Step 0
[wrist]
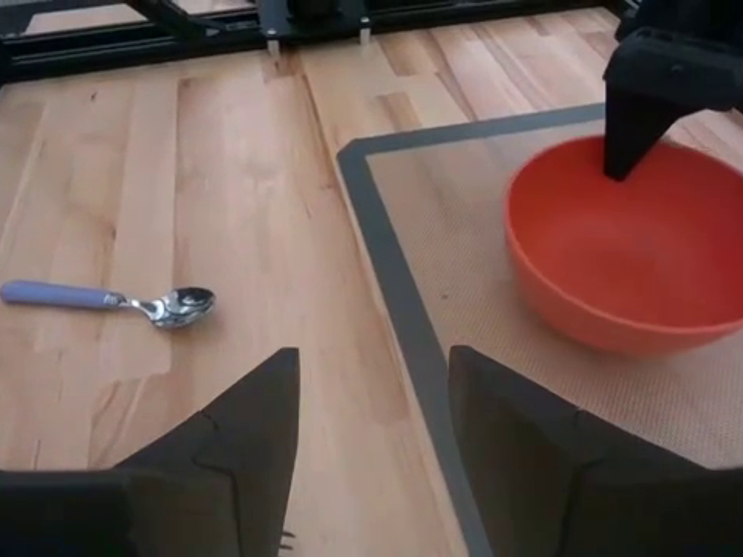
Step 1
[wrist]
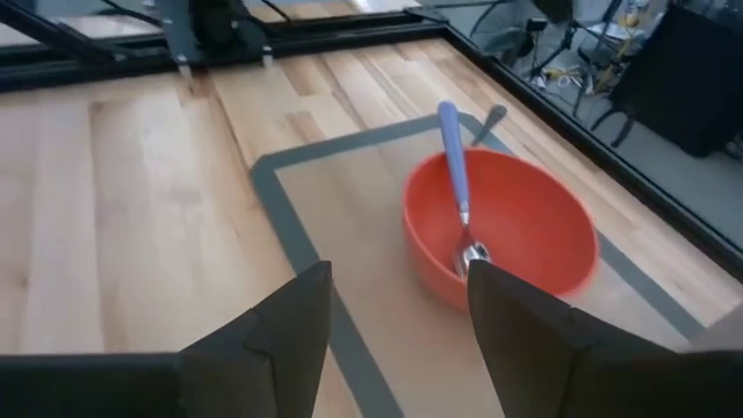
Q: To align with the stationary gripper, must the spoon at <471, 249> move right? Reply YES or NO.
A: NO
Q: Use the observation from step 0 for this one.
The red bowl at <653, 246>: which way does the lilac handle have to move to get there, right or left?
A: right
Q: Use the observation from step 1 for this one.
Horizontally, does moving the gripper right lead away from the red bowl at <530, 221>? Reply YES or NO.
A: NO
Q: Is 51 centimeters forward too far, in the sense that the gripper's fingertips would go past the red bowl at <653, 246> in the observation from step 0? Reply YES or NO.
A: YES
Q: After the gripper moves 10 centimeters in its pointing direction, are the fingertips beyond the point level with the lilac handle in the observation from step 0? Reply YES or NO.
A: NO
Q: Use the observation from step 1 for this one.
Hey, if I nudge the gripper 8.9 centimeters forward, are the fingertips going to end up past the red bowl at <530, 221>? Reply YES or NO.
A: NO
